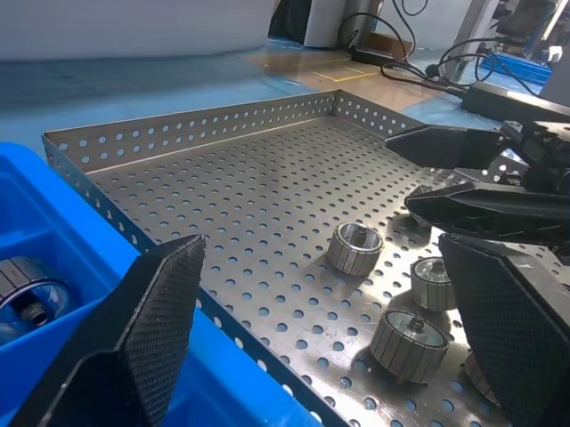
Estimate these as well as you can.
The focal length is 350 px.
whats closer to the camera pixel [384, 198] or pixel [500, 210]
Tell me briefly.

Pixel [500, 210] sits closer.

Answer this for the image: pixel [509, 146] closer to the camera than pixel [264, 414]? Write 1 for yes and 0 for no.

0

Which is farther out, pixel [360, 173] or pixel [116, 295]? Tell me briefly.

Pixel [360, 173] is deeper.

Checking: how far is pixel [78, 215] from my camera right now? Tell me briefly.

It's about 14.9 cm away.

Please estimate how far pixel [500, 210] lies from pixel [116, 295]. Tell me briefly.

Looks like 15.6 cm.

